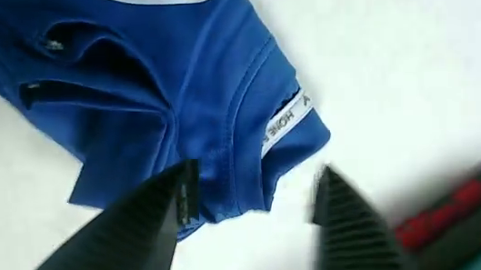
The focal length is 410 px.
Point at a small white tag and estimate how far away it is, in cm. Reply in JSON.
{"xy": [285, 115], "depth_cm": 19.0}
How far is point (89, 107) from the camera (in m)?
0.187
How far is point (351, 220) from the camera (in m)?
0.100
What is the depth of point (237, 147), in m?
0.191
